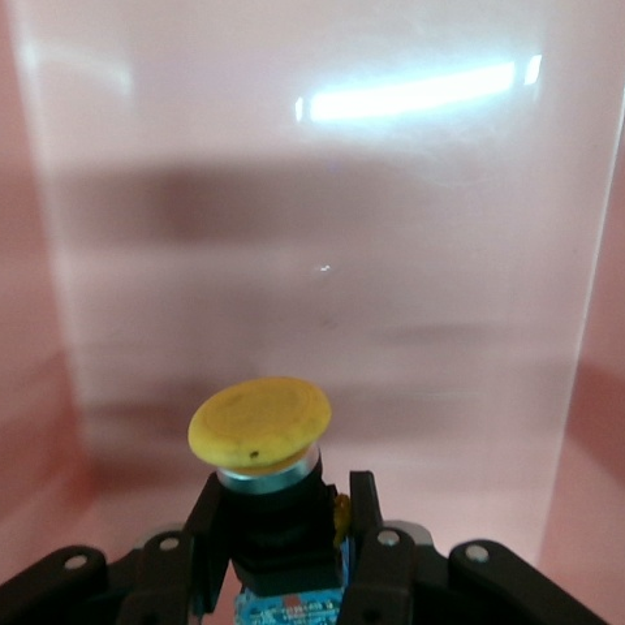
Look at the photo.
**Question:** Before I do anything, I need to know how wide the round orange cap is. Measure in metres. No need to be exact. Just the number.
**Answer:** 0.04

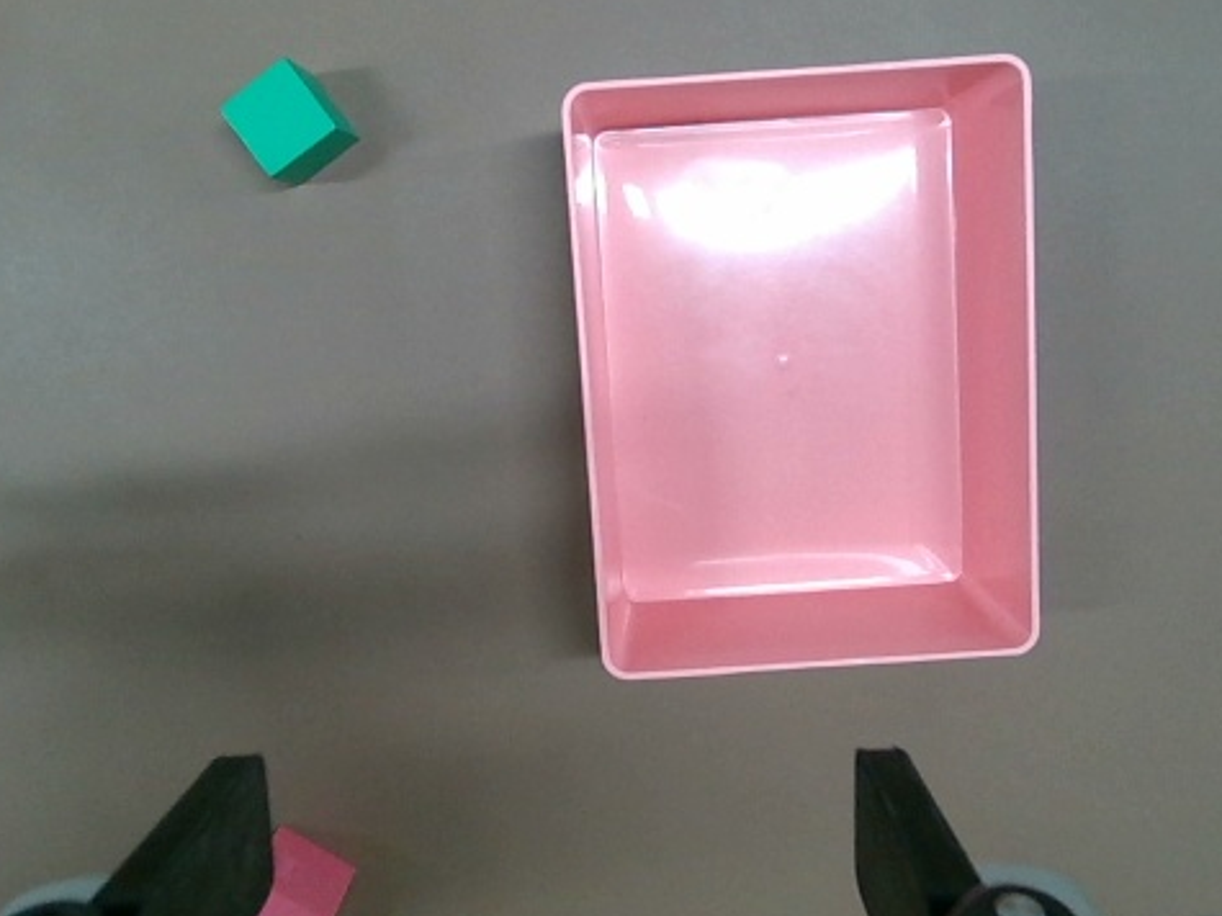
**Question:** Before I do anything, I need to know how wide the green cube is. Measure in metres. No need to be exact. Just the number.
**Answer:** 0.05

